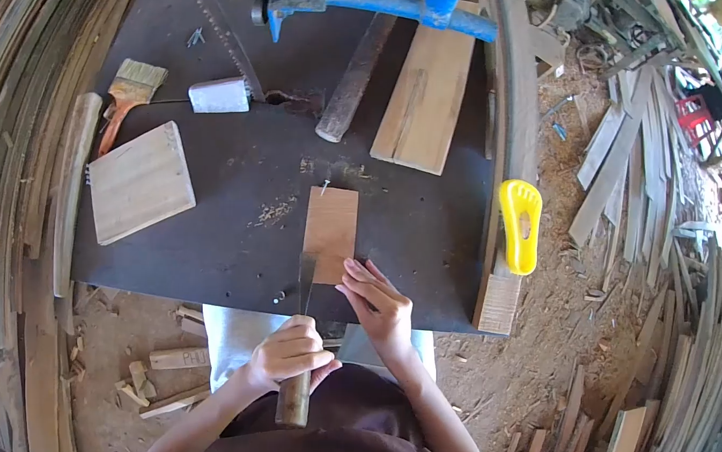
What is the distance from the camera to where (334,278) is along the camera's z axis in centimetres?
43.7

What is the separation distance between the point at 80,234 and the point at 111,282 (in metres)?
0.110

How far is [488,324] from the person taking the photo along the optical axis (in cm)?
45.2

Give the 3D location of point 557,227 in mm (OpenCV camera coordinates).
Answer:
(967, -26, 1404)

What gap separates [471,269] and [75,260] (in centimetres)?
67.0

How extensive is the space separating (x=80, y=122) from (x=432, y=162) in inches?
22.50

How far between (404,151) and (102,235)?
1.556 ft

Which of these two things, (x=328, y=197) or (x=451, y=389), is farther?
(x=451, y=389)

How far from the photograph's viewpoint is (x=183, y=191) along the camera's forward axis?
422 mm

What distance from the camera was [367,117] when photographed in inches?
19.36

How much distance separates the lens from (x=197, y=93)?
432 mm

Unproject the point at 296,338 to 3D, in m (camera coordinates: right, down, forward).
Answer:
(-0.067, 0.119, 0.329)

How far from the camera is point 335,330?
2.545 feet

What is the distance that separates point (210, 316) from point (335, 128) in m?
0.336

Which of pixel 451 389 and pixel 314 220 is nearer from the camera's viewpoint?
pixel 314 220

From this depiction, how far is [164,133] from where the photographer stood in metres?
0.405

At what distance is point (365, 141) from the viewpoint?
0.488 meters

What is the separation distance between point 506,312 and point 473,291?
0.062m

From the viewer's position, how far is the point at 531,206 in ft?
1.320

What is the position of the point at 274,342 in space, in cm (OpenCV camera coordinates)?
(-9.1, 12.5, 32.8)
